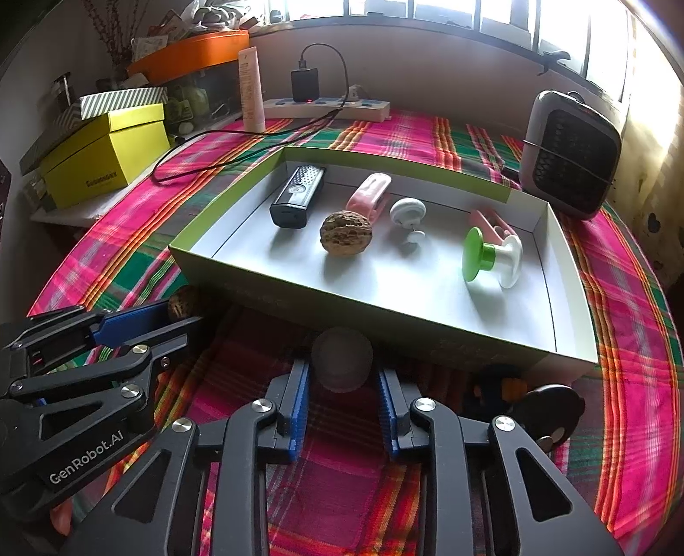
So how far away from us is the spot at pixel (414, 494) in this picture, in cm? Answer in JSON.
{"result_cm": 8}
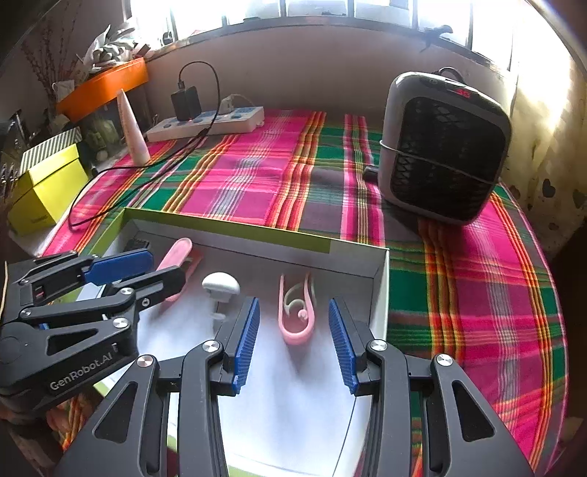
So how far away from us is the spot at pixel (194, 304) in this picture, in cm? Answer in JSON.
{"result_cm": 15}
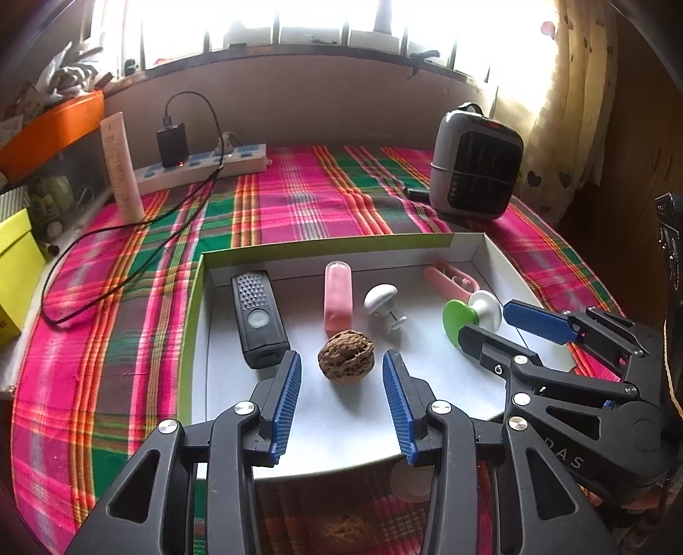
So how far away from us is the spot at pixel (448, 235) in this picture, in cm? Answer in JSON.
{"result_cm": 21}
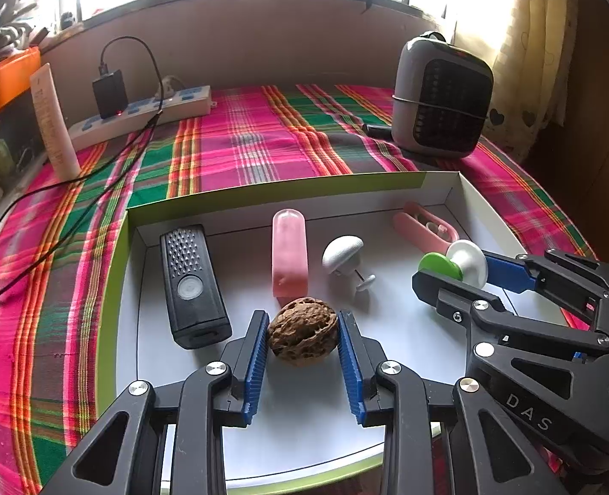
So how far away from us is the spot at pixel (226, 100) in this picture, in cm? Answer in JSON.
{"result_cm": 34}
